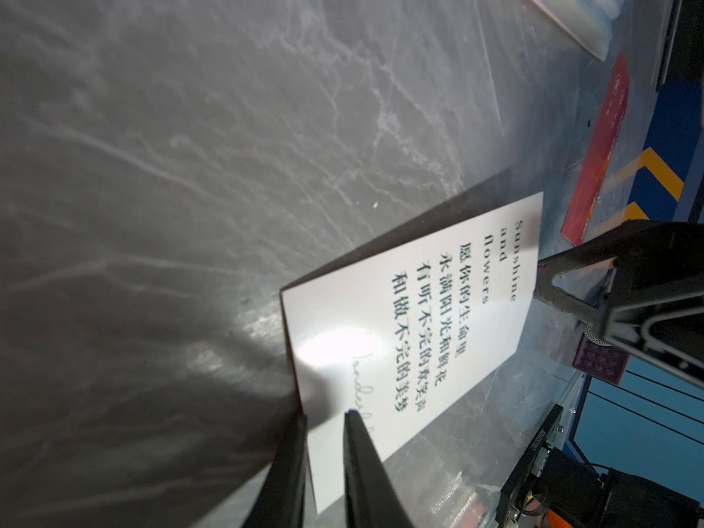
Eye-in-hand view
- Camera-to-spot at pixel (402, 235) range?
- Around 11.0 centimeters.
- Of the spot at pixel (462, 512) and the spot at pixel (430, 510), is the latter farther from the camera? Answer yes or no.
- no
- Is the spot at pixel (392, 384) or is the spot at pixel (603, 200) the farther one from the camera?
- It's the spot at pixel (603, 200).
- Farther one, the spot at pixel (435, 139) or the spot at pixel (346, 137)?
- The spot at pixel (435, 139) is the more distant one.
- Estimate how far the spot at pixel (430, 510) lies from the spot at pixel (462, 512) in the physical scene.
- About 8.8 centimeters, straight-line.
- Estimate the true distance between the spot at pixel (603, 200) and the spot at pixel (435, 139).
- 35.0 centimeters or so.
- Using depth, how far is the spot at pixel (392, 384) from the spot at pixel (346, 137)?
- Estimated: 9.3 centimeters.
